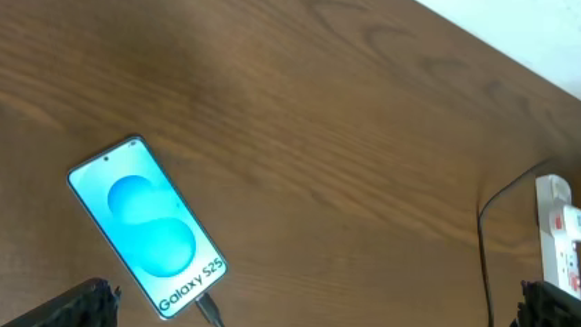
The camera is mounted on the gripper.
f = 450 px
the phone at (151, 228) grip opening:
6.8 cm
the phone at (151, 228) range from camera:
37.7 cm
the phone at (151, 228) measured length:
14.6 cm
